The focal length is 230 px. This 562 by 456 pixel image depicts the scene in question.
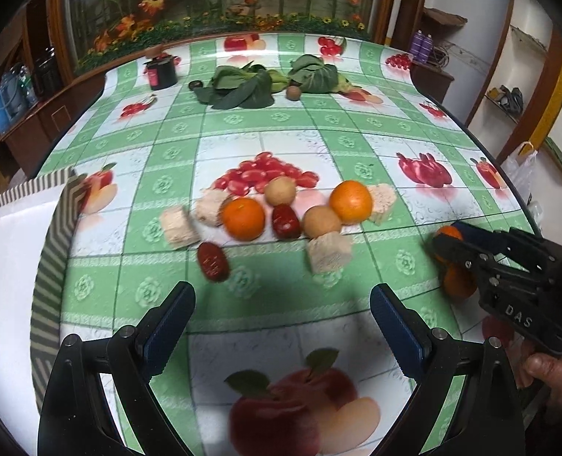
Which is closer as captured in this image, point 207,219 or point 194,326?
point 194,326

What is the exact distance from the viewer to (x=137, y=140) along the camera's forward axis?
0.746ft

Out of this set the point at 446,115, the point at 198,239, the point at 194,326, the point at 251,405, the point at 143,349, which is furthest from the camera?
the point at 446,115

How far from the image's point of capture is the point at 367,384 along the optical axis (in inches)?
4.24

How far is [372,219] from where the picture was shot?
0.18 metres

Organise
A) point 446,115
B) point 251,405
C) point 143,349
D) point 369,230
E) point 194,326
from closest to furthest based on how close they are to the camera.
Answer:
point 143,349 < point 251,405 < point 194,326 < point 369,230 < point 446,115

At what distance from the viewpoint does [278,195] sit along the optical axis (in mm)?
166

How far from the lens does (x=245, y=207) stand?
149 mm

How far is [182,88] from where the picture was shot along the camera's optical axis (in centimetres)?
32.2

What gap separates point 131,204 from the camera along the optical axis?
17.3 cm

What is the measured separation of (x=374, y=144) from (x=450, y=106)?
1.64 meters

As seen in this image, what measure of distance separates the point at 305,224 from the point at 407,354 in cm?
10.7

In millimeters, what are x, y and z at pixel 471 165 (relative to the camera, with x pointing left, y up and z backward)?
(-309, 101, -260)

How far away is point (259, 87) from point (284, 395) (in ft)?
1.12

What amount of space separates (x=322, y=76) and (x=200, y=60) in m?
0.28

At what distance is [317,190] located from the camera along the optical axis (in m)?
0.19

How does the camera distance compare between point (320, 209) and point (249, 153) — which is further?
point (249, 153)

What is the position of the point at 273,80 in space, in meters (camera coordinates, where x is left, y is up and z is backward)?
(0.012, 0.221, -0.287)

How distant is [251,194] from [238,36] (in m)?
0.42

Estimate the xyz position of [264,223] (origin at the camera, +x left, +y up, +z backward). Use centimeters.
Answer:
(1.1, 0.3, -15.6)

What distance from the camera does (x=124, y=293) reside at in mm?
130

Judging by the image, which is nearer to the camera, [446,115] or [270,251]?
[270,251]

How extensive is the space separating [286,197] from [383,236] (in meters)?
0.09
